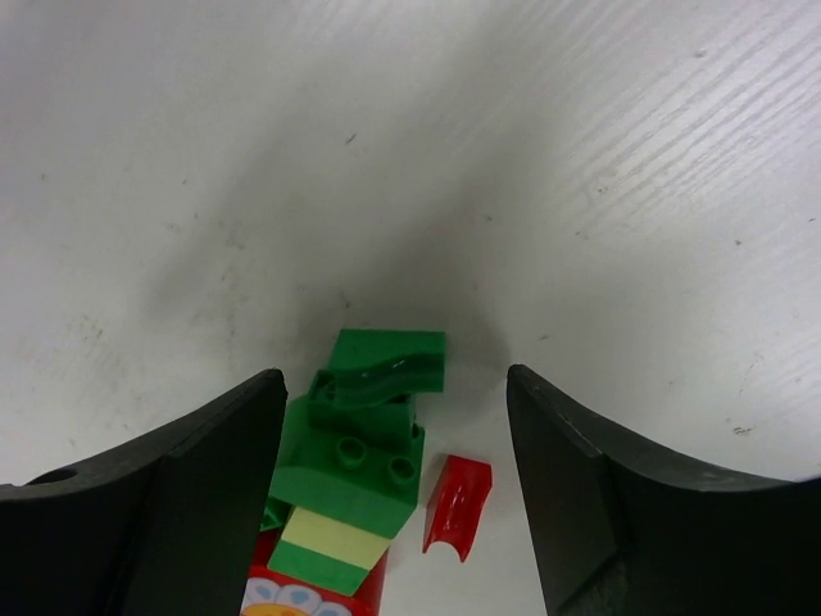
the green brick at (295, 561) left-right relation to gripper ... Left.
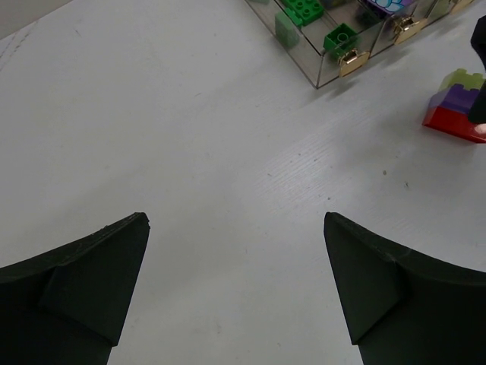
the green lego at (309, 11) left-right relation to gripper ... Right.
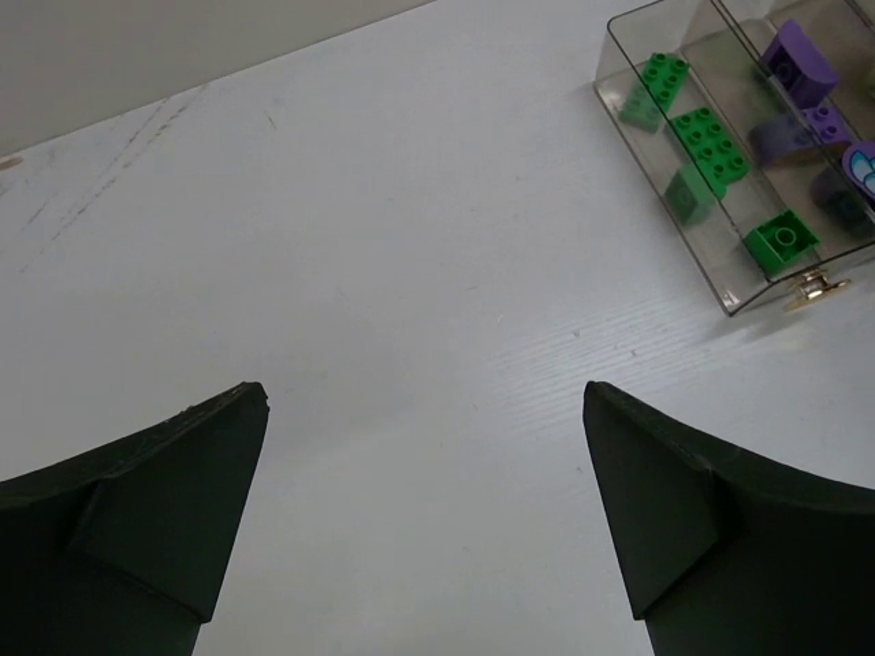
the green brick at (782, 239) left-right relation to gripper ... Right.
